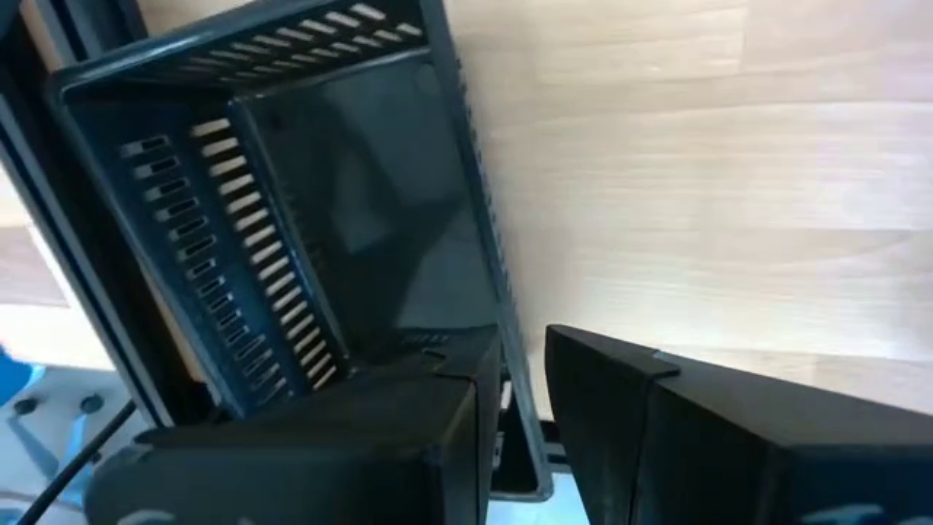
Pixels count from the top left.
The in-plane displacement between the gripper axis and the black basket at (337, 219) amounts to 6.4 cm left and 0.7 cm up.
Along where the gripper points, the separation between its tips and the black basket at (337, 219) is 9.1 cm.
